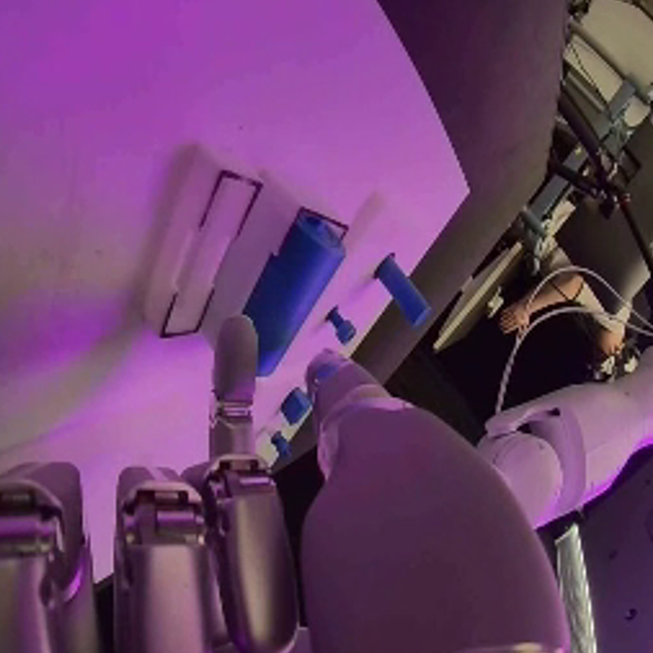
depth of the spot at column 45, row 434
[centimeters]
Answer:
approx. 11.1 centimeters
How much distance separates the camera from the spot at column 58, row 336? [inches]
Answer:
approx. 3.8 inches
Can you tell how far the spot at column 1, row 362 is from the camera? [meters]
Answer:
approx. 0.079 meters
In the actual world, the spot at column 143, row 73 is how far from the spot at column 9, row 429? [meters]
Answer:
approx. 0.108 meters
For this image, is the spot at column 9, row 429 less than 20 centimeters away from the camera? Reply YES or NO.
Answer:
YES
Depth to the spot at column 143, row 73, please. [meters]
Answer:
approx. 0.075 meters
